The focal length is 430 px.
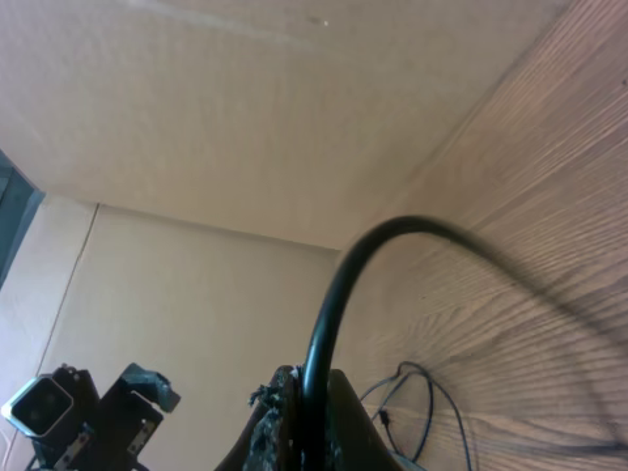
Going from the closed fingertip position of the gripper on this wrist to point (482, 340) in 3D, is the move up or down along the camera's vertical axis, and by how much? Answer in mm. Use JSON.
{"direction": "down", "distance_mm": 80}

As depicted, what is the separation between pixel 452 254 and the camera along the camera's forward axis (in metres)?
0.551

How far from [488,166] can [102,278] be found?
969 millimetres

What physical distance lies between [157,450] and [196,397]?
0.456 feet

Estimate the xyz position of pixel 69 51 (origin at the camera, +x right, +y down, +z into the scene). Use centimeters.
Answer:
(-31.7, -23.9, 55.2)

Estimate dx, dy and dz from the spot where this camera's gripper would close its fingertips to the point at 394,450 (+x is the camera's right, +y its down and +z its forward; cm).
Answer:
(11.8, 28.3, 52.9)

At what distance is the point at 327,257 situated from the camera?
122.2 cm

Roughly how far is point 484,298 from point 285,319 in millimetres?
741

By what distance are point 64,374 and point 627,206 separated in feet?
1.736

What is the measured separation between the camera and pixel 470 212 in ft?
1.713

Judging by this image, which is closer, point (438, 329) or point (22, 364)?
point (438, 329)

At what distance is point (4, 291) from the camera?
104.4 cm

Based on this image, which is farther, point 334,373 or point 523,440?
point 523,440

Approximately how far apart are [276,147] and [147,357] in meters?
0.653

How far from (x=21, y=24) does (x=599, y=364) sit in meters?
0.700

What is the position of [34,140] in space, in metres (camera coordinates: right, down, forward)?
(-0.520, -0.177, 0.794)

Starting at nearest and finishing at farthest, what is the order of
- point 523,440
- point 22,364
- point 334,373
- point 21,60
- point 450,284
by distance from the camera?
point 334,373, point 523,440, point 450,284, point 21,60, point 22,364

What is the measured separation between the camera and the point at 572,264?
351 millimetres

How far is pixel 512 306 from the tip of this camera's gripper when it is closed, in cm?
37.9

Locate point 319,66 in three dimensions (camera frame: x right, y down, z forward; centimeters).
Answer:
(0.8, -20.8, 52.0)

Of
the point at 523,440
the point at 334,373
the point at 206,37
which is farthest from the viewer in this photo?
the point at 206,37

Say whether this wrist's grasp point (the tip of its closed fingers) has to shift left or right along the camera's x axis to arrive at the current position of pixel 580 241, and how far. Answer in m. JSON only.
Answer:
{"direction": "right", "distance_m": 0.219}

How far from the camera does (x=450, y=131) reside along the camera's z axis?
0.602 meters

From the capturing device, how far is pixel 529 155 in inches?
16.76

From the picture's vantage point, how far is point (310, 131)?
2.146ft

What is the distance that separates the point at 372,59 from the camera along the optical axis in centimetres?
50.1

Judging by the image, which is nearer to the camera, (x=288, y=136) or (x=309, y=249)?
(x=288, y=136)
